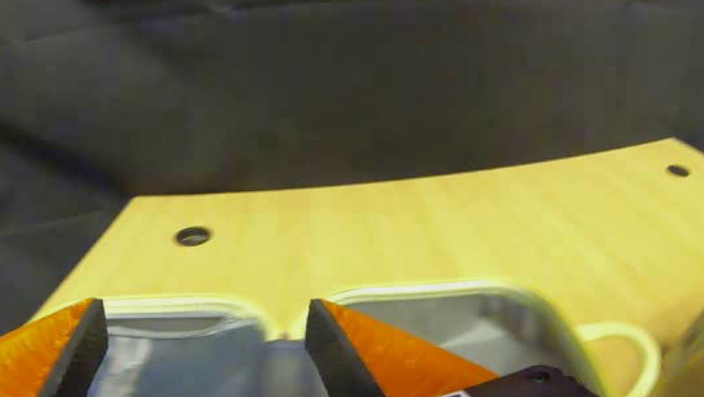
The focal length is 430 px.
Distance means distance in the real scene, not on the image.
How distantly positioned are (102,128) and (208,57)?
23.3 cm

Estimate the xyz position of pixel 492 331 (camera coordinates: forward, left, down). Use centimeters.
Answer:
(37.7, -14.4, 14.5)

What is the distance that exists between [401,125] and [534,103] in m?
0.244

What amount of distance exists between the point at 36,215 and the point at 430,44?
2.525 ft

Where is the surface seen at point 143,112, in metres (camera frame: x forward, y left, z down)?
(0.583, 0.322, -0.149)

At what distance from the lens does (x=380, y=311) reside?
378mm

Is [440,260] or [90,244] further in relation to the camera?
[90,244]

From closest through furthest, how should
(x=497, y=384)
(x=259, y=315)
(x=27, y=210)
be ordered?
(x=497, y=384), (x=259, y=315), (x=27, y=210)

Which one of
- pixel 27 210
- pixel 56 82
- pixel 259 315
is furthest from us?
pixel 27 210

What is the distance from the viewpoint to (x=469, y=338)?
38.0 cm

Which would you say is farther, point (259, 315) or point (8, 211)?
point (8, 211)

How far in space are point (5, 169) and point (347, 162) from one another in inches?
24.36

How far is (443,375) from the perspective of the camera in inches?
4.18

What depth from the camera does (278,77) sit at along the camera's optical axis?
0.575m

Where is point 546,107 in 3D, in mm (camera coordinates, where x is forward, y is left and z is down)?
(667, -349, -152)

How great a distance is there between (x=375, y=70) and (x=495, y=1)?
22.3cm

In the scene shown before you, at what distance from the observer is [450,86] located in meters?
0.617

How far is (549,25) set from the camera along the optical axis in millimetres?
576

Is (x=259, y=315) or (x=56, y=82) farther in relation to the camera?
(x=56, y=82)

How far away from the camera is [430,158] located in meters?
0.694

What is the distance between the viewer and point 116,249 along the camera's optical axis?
1.825 feet

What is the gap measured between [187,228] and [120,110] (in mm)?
242

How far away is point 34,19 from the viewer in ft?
1.471
